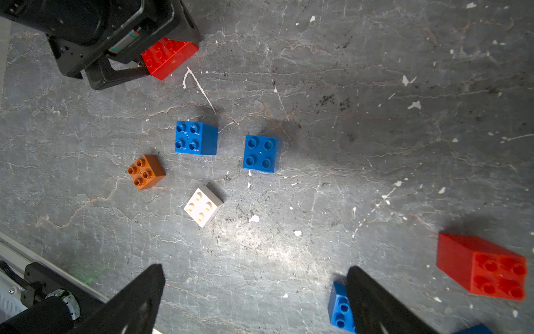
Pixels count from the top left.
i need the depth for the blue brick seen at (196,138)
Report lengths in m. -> about 0.196 m
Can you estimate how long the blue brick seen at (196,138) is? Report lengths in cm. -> about 4.5 cm
